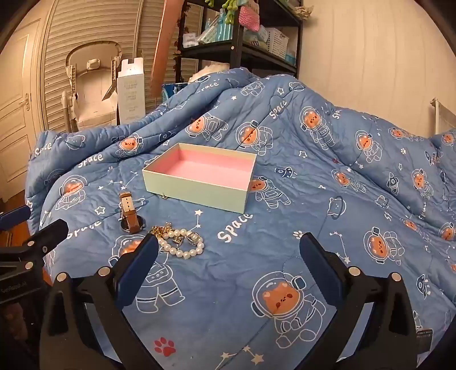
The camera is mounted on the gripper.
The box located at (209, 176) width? About 21.3 cm.
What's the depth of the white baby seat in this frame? About 92.3 cm.
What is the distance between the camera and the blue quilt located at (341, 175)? About 42.7 cm.
